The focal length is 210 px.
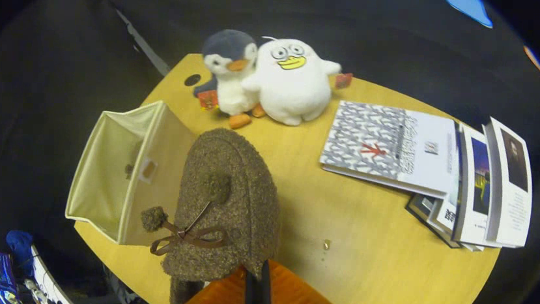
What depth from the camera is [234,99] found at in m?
0.405

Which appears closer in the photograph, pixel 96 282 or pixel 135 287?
pixel 135 287

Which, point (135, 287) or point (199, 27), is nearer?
point (135, 287)

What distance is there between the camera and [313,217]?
350 mm

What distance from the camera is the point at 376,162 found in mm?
329

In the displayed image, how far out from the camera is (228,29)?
1.851 ft

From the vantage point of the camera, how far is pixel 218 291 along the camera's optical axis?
84 mm

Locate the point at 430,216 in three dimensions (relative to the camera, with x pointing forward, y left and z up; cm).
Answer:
(27.9, -28.5, -11.4)

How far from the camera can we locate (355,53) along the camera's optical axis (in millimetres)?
488

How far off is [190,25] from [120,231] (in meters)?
0.736

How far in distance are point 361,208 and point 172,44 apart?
0.919 m

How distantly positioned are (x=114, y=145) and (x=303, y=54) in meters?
0.452

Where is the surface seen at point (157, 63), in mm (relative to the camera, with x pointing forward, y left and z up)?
(914, 563, 549)

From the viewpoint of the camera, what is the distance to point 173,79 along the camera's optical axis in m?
0.620

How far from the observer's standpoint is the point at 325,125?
435 millimetres

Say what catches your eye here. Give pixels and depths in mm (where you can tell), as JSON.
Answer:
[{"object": "brown fuzzy shoe", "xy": [225, 197]}, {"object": "open storage box", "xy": [129, 175]}, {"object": "bench", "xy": [376, 262], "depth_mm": 291}]

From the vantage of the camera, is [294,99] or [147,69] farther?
[147,69]

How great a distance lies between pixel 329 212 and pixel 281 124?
22.8 centimetres
